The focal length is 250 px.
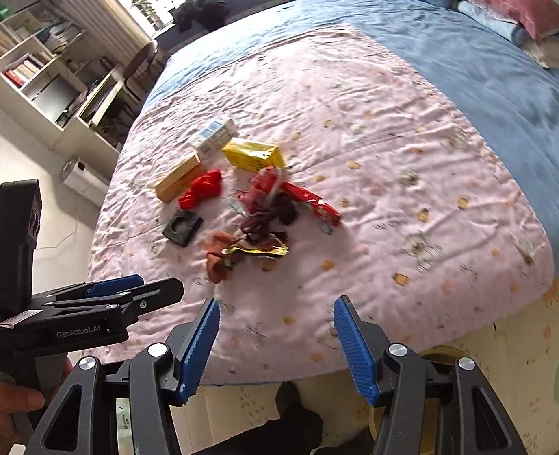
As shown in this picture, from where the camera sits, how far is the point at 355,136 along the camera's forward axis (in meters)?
0.429

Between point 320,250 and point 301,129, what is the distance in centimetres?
27.1

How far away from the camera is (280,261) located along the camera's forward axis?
0.375 meters

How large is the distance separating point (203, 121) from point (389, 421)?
0.753 metres

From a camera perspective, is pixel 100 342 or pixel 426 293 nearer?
pixel 100 342

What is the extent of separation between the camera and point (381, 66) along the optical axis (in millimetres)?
502

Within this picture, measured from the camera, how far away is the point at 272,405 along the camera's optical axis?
720 mm

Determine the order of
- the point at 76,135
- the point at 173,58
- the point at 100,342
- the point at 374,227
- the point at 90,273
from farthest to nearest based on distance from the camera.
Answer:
the point at 173,58 → the point at 76,135 → the point at 90,273 → the point at 374,227 → the point at 100,342

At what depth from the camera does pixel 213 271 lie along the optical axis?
0.362 meters

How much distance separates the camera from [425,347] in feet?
0.924

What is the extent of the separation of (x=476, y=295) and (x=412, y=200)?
0.171m

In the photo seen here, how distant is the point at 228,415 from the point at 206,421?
4.74 inches

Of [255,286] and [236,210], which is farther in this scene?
[236,210]

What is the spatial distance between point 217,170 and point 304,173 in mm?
181

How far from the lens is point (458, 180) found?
0.319 metres

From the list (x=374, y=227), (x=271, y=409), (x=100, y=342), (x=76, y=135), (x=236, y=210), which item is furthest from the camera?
(x=76, y=135)

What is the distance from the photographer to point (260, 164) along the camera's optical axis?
437 millimetres

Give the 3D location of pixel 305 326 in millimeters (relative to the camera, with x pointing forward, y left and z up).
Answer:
(321, -36, -134)

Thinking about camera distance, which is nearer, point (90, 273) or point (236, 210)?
point (236, 210)

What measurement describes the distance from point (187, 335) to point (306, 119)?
1.650ft

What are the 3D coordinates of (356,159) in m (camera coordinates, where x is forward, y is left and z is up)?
(0.407, -0.134, 0.118)

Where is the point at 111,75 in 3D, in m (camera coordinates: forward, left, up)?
(1.406, 1.348, 1.258)

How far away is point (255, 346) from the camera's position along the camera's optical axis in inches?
13.08
